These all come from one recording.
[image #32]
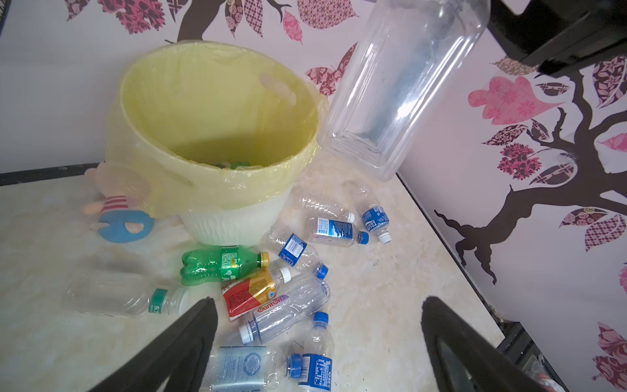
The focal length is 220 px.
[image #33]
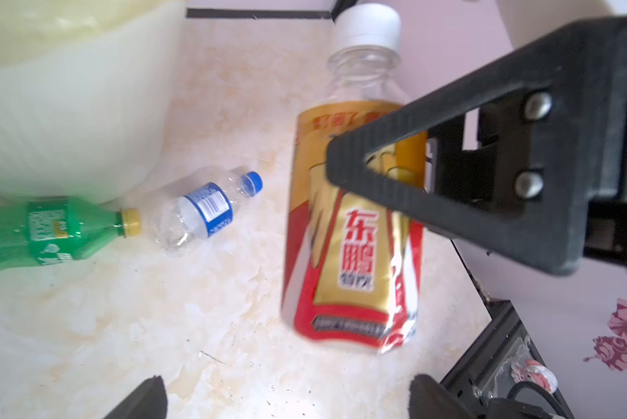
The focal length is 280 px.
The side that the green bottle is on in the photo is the left.
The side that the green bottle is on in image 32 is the left.
